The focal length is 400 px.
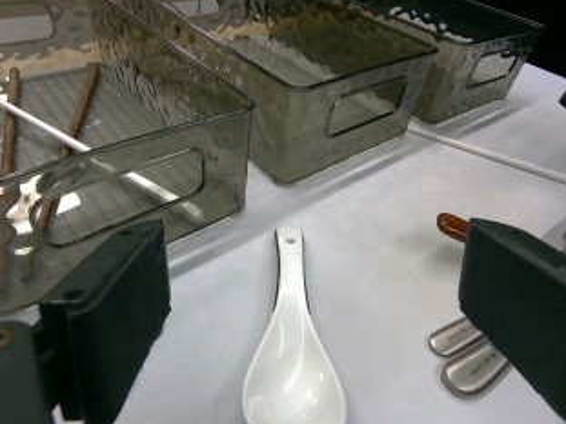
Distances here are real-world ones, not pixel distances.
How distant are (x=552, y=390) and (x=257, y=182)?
231 millimetres

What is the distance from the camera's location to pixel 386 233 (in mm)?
260

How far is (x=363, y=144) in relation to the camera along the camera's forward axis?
1.043ft

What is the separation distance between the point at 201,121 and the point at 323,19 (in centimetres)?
26.6

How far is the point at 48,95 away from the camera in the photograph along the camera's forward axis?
0.340 m

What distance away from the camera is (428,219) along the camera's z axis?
0.275 metres

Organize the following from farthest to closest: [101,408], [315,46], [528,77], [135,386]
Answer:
1. [528,77]
2. [315,46]
3. [135,386]
4. [101,408]

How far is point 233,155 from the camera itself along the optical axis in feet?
0.734

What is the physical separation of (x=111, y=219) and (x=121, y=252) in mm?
176

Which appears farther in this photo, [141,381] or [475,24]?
[475,24]

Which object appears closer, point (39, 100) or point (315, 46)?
point (39, 100)

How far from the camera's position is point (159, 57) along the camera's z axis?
0.283 m

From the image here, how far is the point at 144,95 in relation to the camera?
1.078 feet

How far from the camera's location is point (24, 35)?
34.4 centimetres

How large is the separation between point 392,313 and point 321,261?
5.0 centimetres

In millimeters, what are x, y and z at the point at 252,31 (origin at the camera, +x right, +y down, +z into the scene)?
(-38, -221, 485)

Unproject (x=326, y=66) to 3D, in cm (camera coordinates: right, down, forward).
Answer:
(4.6, -15.4, 41.7)

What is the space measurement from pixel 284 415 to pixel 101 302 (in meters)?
0.112

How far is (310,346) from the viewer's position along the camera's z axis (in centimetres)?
18.2

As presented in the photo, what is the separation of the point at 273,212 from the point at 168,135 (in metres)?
0.099

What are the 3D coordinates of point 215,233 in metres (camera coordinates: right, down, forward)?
(-0.042, 0.014, 0.244)

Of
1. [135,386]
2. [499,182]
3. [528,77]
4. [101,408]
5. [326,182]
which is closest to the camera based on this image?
[101,408]

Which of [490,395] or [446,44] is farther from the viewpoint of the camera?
[446,44]
